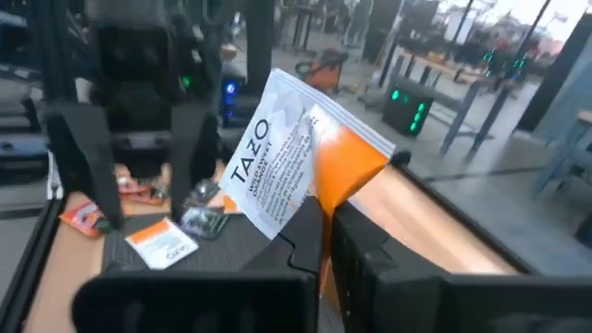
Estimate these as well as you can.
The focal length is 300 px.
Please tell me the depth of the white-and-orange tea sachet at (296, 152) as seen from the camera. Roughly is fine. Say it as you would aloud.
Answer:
five inches
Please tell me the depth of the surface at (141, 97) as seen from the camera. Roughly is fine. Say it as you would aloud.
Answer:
eight inches
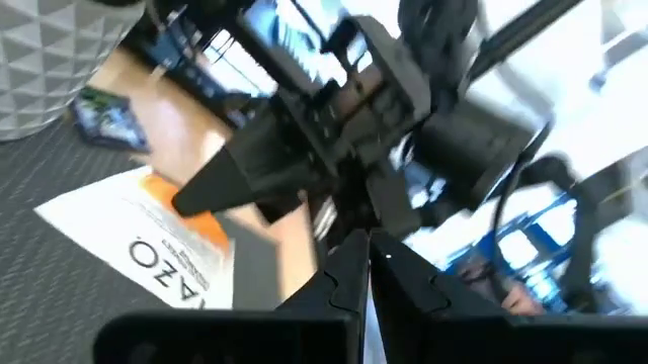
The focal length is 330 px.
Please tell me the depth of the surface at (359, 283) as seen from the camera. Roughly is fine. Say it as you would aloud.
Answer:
three inches
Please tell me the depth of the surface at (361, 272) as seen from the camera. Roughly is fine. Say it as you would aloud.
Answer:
three inches
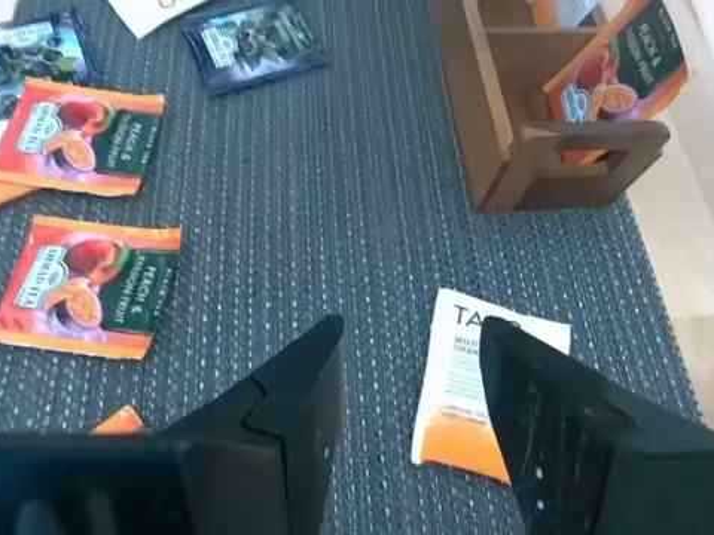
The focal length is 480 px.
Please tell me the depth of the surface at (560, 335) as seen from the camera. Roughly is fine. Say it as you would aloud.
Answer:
nine inches
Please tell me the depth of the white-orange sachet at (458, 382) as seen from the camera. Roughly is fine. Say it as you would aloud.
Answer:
eight inches
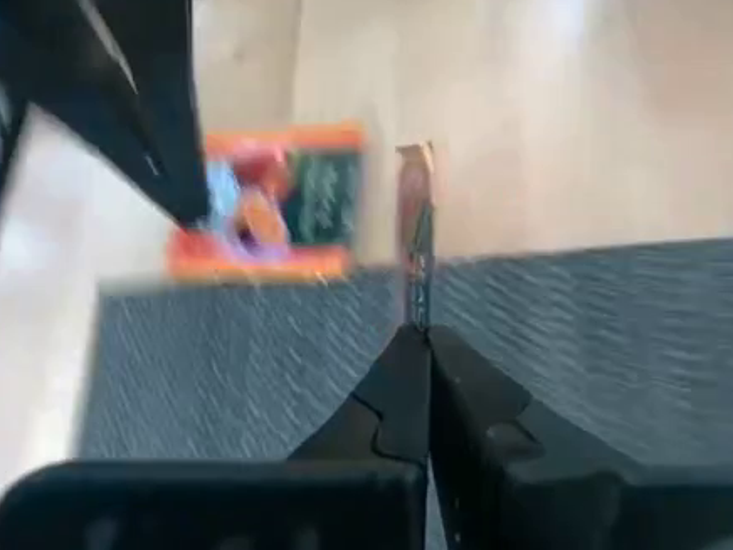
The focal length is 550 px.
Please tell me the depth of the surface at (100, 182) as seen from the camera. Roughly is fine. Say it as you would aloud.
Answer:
ten inches
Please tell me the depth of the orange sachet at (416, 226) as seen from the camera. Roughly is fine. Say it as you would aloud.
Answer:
eight inches
